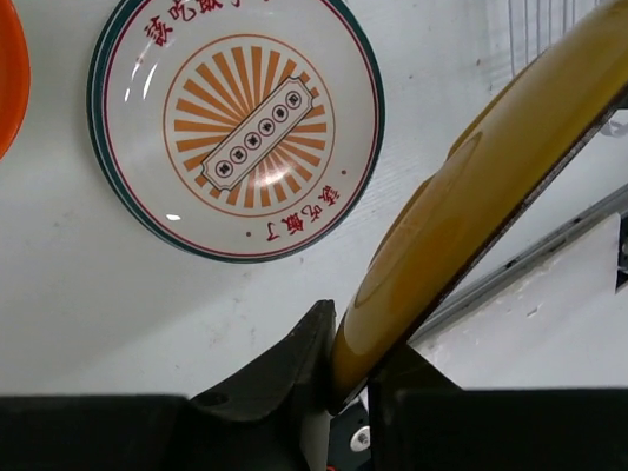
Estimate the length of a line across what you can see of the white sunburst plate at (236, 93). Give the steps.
Physical size ≈ 18.0 cm
Edges: (88, 117), (383, 117)
Size in the image = 383 − 88 = 295 px
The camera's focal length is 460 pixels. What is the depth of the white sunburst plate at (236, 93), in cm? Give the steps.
Distance from the camera = focal length × physical size ÷ size in the image = 460 × 18.0 ÷ 295 = 28.1 cm
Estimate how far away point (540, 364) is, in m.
0.602
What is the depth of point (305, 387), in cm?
8.6
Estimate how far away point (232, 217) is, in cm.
30.0
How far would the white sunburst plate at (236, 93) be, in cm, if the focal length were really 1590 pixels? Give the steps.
Distance from the camera = focal length × physical size ÷ size in the image = 1590 × 18.0 ÷ 295 = 97.0 cm
